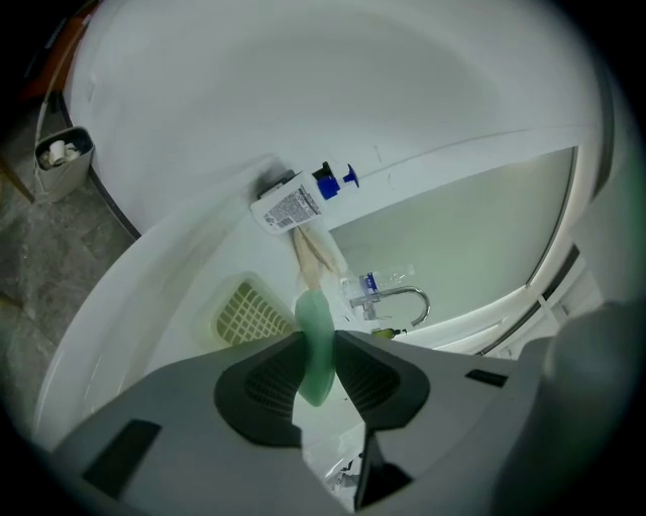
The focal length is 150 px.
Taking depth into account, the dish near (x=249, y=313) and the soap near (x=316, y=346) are 85 mm apart.
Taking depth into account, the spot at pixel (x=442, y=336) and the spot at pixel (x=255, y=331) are 1726 mm apart.
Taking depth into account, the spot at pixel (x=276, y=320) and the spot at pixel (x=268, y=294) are 33 mm apart.
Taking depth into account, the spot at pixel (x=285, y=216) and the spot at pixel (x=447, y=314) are 1557 mm apart.
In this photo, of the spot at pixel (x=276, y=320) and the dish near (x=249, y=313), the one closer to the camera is the dish near (x=249, y=313).
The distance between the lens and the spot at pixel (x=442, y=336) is 1141 mm.
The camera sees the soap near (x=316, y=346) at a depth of 95 mm.
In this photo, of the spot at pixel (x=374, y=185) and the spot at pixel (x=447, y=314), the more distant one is the spot at pixel (x=447, y=314).
